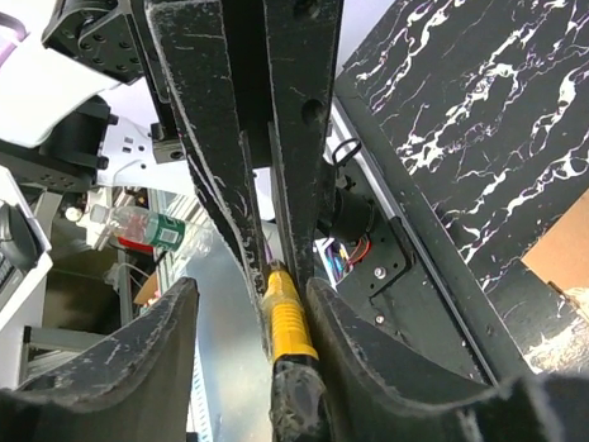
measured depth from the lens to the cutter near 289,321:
0.129 metres
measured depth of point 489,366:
0.484 metres
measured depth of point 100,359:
0.082 metres
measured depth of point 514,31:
0.553 metres
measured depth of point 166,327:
0.098 metres
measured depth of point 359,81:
0.738 metres
